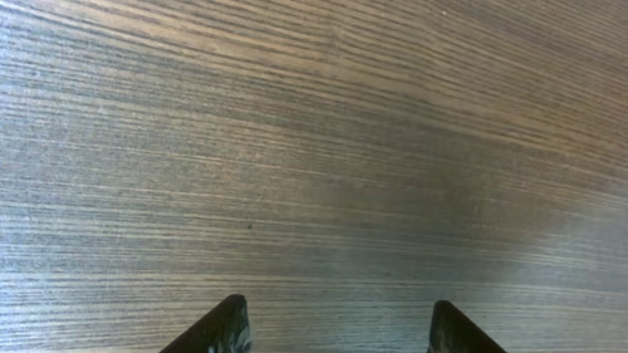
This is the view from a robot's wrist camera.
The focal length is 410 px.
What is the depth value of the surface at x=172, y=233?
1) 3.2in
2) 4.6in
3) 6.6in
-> 3)
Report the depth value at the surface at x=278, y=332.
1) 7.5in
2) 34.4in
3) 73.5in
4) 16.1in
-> 1)
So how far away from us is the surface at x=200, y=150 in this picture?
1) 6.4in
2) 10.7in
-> 1)
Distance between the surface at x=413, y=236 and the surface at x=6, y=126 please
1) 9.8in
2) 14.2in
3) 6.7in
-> 3)
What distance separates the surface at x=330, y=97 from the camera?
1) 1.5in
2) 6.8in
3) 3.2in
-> 2)
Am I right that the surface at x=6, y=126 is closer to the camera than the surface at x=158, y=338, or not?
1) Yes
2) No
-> 1)
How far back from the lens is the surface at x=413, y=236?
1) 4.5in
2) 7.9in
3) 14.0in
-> 2)
